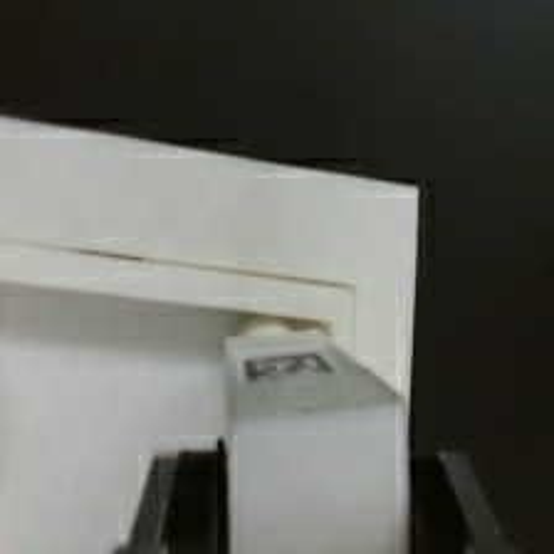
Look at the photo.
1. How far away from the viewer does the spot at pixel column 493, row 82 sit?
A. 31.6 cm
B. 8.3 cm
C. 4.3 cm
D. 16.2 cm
D
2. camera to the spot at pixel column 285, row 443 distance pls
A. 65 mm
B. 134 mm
A
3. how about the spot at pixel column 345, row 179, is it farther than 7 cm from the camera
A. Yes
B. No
A
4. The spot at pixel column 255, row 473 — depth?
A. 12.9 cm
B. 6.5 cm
B
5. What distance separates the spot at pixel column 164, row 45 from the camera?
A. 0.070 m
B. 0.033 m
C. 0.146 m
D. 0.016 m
C
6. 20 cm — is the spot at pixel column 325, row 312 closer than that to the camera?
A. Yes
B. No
A
